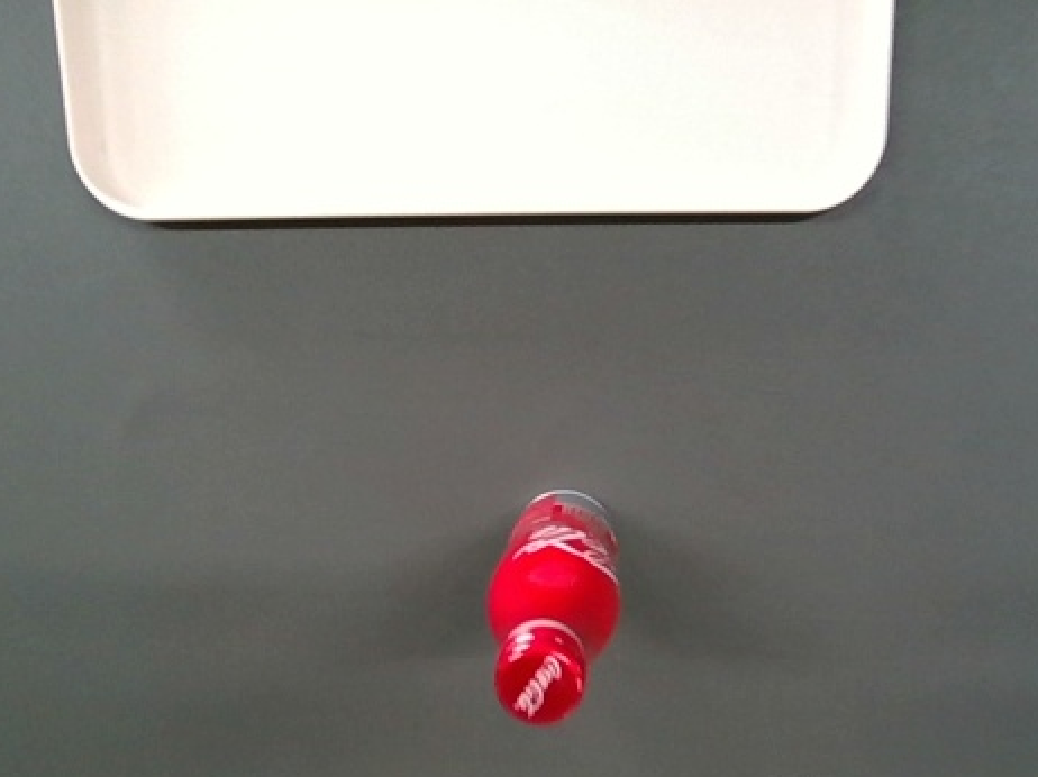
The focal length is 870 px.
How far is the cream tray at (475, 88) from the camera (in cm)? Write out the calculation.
Real size ≈ 38.7 cm
Edge pixels: (64, 94), (888, 94)
Size in pixels = 888 - 64 = 824 px
Distance = focal length * real size / size in pixels = 870 * 38.7 / 824 = 40.9 cm
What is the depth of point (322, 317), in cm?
43.0
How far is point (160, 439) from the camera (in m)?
0.443
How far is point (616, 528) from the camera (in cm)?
44.7
